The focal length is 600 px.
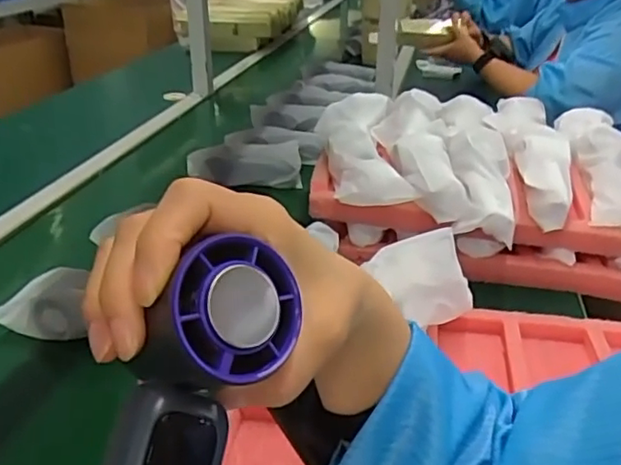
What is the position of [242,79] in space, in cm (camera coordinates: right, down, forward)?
(-17.8, -40.1, 156.4)

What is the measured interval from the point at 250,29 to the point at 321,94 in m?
0.527

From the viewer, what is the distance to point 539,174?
68.0 cm

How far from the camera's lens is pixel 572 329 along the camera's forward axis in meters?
0.603

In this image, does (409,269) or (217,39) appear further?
(217,39)

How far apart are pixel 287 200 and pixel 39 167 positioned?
0.492 metres

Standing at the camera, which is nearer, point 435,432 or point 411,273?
point 435,432

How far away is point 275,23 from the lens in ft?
5.612

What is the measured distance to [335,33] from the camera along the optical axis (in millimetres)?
2378

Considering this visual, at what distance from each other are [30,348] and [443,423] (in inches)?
18.25

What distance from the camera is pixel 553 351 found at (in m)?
0.599

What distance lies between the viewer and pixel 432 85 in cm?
156.9

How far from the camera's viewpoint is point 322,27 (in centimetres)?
232.8

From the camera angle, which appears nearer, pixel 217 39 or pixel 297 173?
pixel 297 173

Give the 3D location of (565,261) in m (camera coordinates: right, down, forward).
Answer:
(0.301, 0.034, 0.700)

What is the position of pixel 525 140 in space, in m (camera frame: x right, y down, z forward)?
(0.273, -0.118, 0.751)

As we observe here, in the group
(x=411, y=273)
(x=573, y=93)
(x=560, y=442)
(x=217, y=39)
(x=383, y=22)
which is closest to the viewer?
(x=560, y=442)

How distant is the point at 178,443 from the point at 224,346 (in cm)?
3.5

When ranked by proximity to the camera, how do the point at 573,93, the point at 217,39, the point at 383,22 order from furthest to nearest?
the point at 217,39, the point at 383,22, the point at 573,93

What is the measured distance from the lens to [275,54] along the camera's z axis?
1804 millimetres

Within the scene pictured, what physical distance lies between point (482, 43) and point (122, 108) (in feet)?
2.755

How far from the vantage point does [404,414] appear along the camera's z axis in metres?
0.321

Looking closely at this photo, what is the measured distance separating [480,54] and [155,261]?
50.74 inches
